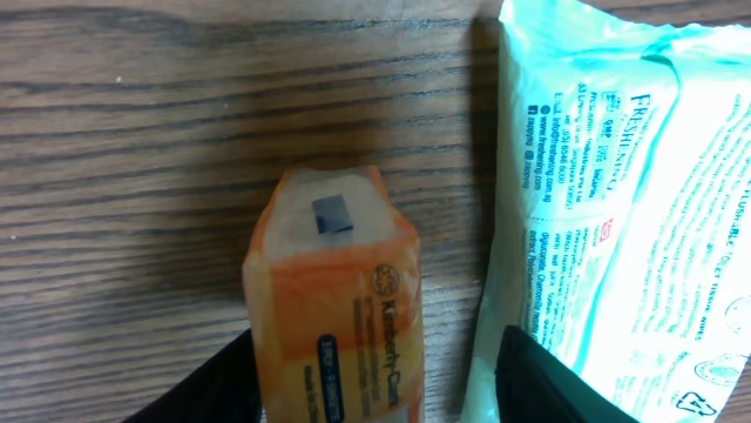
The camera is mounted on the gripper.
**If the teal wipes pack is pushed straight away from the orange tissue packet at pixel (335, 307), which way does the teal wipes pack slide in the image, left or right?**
right

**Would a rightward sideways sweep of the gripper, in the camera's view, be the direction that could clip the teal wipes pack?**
yes

